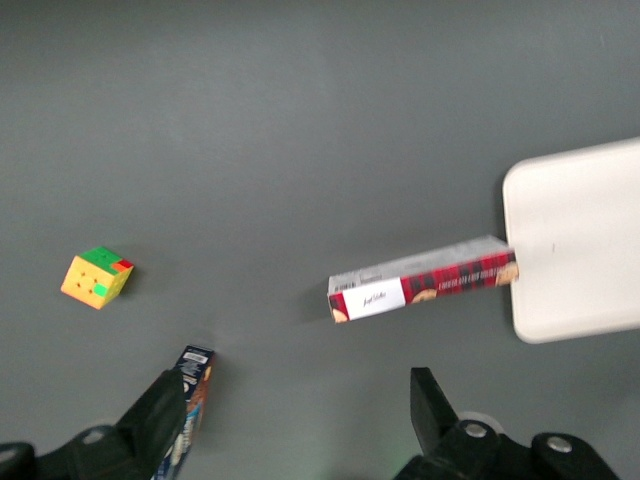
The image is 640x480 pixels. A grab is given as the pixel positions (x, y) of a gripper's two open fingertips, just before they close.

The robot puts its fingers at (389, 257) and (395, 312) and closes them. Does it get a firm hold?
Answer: Yes

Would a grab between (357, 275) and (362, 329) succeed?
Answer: No

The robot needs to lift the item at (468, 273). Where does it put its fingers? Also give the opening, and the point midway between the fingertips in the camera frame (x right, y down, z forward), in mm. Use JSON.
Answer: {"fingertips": [[415, 304], [424, 249]], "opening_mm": 76, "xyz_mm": [125, 42, 502]}

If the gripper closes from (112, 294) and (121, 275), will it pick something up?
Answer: No

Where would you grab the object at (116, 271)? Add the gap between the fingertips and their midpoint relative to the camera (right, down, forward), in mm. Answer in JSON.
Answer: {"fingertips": [[86, 247], [118, 302]], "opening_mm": 88, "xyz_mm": [-315, 43, 551]}

